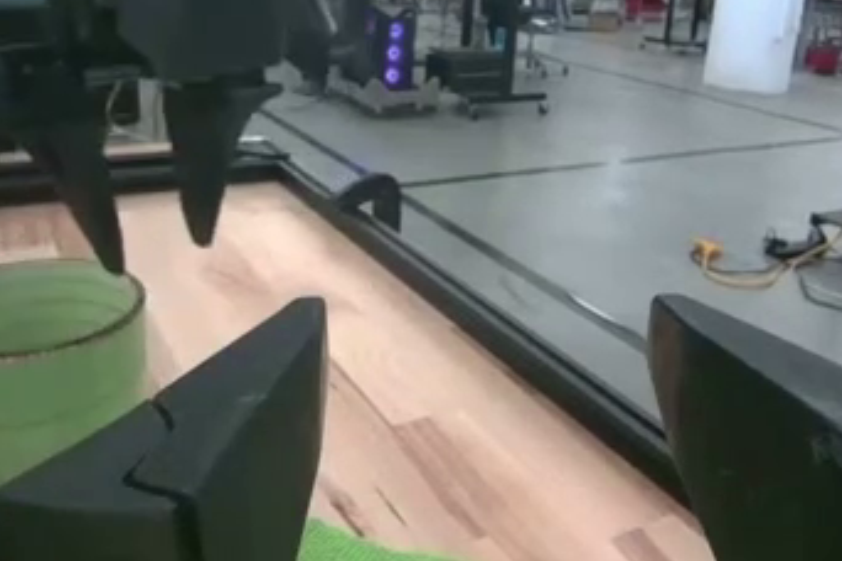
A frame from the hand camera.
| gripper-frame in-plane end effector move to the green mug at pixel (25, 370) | 14 cm to the left; 10 cm down. |
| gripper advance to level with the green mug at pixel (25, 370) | 14 cm. |
